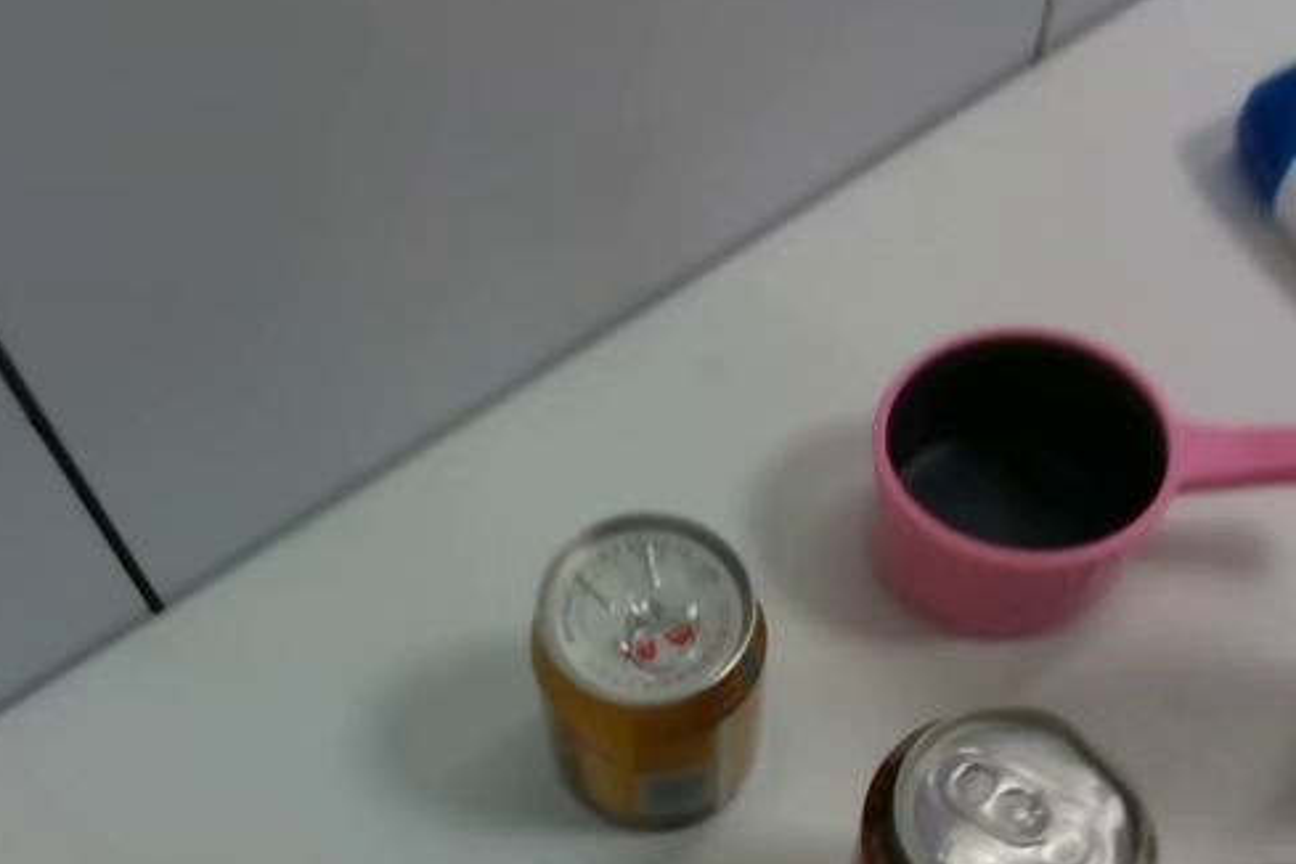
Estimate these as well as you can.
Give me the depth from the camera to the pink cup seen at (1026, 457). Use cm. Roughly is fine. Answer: The pink cup seen at (1026, 457) sits about 51 cm away.
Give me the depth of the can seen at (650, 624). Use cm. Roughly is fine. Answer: The can seen at (650, 624) sits about 41 cm away.
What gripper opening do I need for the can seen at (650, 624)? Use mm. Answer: Around 57 mm, I'd say.
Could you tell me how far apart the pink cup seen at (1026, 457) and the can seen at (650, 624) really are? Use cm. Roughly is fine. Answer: My estimate is 17 cm.
